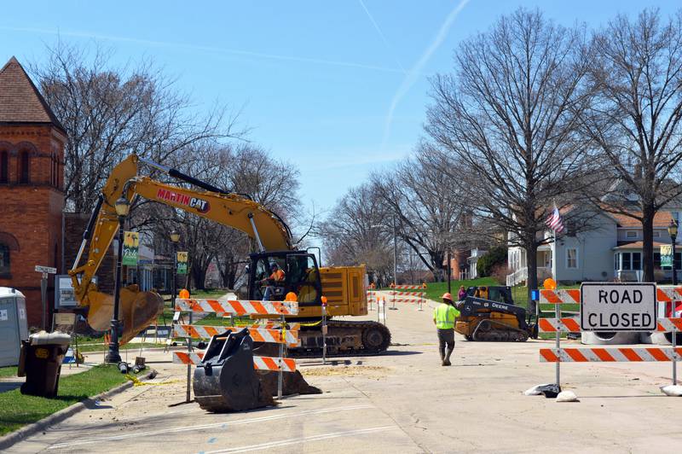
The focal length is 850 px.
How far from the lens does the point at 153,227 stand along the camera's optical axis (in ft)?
180

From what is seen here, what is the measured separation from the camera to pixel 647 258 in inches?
1807

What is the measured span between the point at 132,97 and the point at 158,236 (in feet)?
101

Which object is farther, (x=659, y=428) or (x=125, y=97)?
(x=125, y=97)

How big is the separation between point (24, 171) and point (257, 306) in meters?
24.4

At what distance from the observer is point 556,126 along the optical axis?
129 feet

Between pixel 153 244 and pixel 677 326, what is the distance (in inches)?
2452

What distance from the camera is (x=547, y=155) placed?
129 feet

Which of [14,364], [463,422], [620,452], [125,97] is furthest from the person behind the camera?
[125,97]

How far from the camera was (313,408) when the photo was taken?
12.6 metres

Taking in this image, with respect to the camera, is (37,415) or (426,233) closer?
(37,415)

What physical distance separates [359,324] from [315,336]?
152 centimetres

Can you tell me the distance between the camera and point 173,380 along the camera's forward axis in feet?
62.7

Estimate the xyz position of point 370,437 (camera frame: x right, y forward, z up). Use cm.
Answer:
(34, 987, -244)

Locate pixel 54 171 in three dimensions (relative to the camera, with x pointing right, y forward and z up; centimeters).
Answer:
(-1237, 3675, 238)

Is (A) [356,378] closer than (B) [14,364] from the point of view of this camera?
Yes

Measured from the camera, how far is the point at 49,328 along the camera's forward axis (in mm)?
34406

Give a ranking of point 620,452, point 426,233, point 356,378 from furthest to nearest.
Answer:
point 426,233 > point 356,378 > point 620,452

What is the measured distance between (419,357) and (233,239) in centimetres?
4301

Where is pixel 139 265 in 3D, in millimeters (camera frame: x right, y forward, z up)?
(-14628, 61625, -2814)

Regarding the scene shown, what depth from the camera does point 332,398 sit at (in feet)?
45.0

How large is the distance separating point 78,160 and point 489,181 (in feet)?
65.3

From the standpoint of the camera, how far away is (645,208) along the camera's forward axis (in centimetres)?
4441
